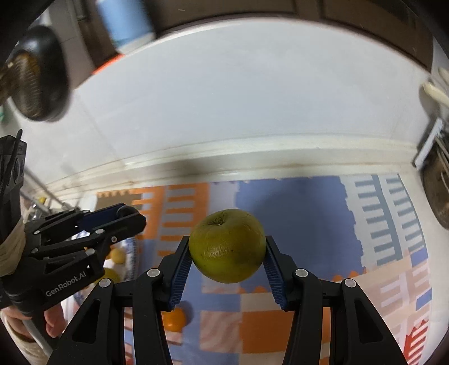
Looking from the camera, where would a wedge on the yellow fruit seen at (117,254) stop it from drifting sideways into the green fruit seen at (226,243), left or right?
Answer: Right
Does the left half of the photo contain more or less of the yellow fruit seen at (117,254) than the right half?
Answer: More
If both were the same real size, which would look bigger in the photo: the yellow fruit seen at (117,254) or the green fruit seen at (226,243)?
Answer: The green fruit
